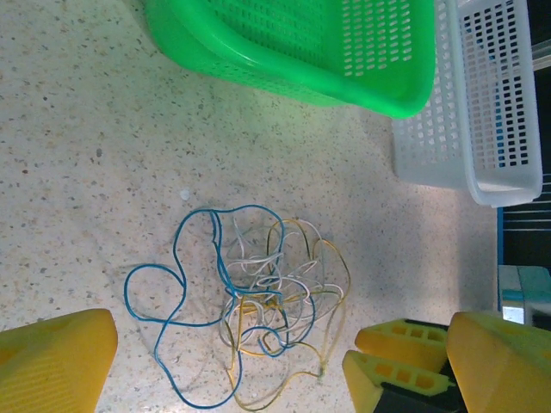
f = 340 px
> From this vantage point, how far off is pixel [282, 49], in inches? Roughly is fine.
The distance between the lens and pixel [282, 49] is 12 in.
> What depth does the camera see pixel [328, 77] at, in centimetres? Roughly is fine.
Pixel [328, 77] appears at a camera distance of 21 cm.
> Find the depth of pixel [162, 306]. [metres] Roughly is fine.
The distance from the camera to pixel [162, 306] is 0.23 m.
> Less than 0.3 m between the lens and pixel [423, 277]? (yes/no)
no
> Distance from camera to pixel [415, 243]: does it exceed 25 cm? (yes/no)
yes
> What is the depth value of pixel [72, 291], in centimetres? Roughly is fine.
The distance from the camera to pixel [72, 291] is 20 cm.
